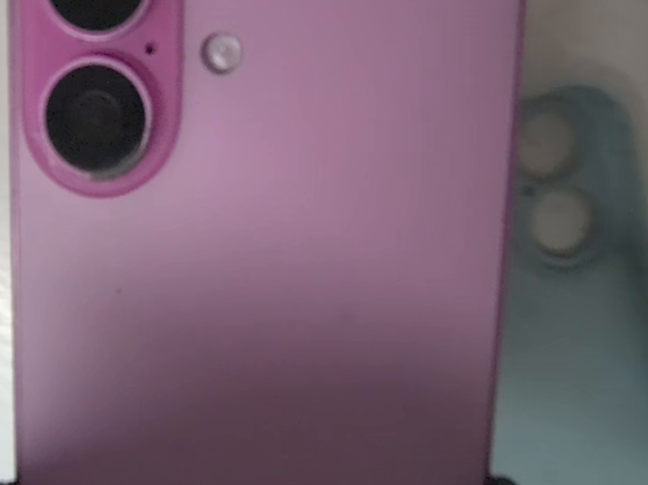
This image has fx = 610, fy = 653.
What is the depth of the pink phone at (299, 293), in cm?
9.0
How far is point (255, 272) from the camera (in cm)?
8.8
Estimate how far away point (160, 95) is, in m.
0.084
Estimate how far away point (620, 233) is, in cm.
14.6
